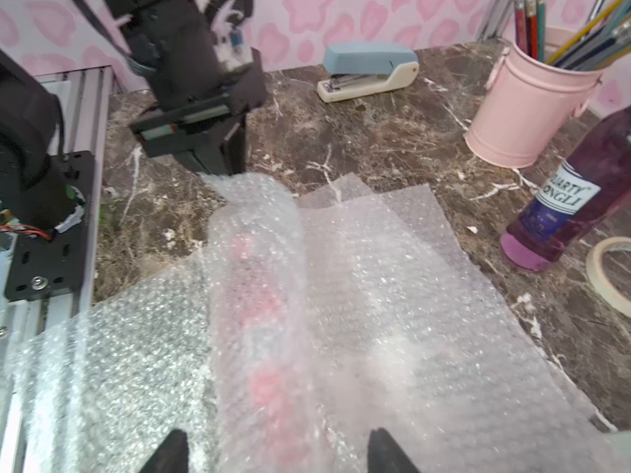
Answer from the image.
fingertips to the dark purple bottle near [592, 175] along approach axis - 18.4 cm
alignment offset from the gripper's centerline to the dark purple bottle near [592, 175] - Right 23.9 cm, up 3.6 cm
